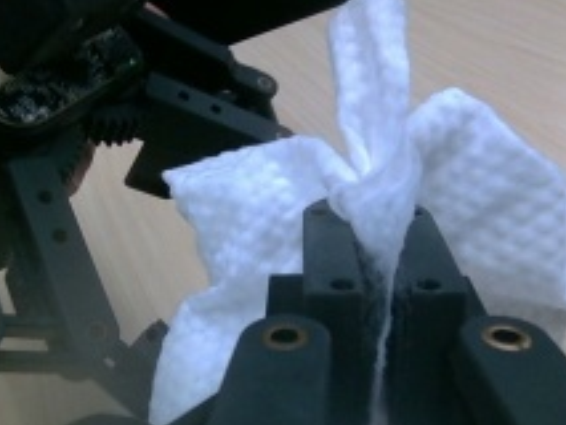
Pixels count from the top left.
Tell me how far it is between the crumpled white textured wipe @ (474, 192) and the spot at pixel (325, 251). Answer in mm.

About 30 mm.

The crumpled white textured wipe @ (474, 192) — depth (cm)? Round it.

About 10 cm.

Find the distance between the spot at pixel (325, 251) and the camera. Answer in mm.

About 86 mm.

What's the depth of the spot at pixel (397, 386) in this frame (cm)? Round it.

About 8 cm.

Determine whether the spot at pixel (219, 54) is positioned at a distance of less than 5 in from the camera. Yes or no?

No.

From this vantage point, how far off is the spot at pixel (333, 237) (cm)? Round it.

About 9 cm.

